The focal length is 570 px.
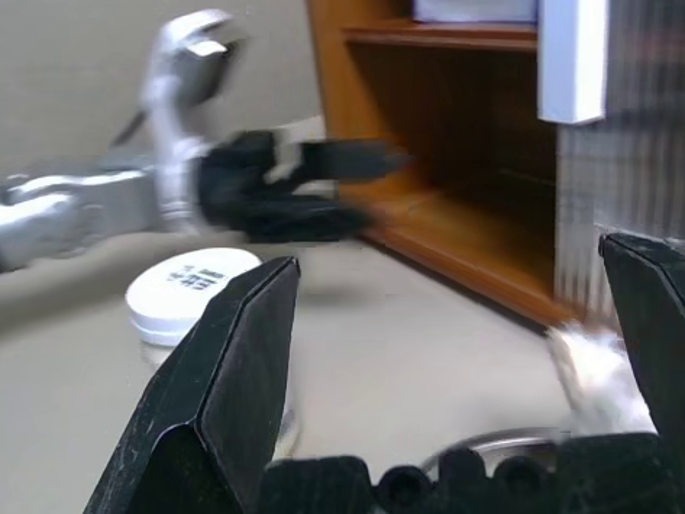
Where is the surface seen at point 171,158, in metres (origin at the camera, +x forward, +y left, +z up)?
(0.327, 0.096, 0.056)

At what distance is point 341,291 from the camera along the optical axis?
14.81 inches

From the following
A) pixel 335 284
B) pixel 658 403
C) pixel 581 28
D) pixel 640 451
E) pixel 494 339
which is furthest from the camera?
pixel 335 284

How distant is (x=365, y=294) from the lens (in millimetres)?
370

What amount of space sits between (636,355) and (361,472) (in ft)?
0.18

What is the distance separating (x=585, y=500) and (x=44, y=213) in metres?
0.33

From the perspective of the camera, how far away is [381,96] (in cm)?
43.4

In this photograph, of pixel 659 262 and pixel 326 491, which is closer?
pixel 326 491

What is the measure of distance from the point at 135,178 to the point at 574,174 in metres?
0.24

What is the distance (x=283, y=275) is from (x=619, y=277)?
0.06m

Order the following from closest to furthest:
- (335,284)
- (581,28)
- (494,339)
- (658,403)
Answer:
(658,403) < (581,28) < (494,339) < (335,284)

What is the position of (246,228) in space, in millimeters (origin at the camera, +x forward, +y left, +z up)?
(327, 54, 17)

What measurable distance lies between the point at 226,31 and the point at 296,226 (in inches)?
4.68

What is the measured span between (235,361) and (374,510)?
0.093ft

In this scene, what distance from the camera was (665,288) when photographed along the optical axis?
0.08 metres

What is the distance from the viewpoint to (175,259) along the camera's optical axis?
237mm

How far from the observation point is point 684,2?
0.19m

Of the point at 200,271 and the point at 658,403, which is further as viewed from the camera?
the point at 200,271

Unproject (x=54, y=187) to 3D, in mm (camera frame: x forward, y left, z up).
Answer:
(322, 159, 39)

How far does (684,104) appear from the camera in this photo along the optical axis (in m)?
0.20

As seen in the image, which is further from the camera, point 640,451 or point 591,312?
point 591,312

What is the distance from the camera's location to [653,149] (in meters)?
0.22

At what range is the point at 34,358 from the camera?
326 mm
